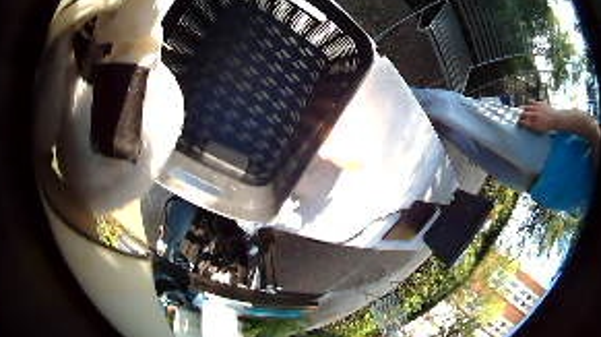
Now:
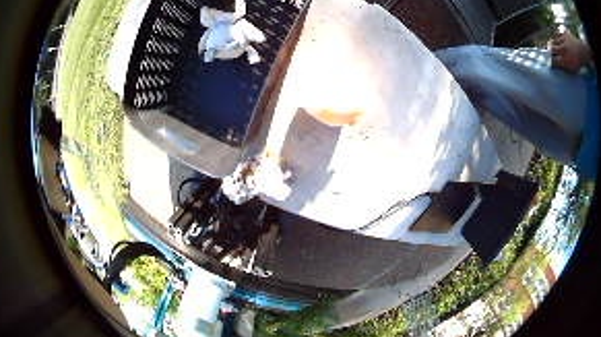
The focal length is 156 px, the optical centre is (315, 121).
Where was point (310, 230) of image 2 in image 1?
[287, 240]
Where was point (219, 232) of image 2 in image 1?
[216, 253]
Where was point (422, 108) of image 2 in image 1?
[404, 148]
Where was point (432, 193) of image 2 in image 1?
[402, 210]
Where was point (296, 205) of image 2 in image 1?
[298, 227]
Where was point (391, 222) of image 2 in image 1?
[369, 234]
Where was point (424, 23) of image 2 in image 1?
[406, 58]
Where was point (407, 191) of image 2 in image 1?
[384, 210]
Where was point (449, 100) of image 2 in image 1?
[424, 140]
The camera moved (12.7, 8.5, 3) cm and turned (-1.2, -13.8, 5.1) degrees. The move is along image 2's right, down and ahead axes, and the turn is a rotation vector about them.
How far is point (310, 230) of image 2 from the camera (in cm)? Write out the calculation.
Same point in image 1: (287, 240)
Lens distortion: too large to triangulate
Estimated depth ~ 104.6 cm
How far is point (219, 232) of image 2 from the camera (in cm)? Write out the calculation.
Same point in image 1: (216, 253)
Lens distortion: too large to triangulate
Estimated depth ~ 40.8 cm
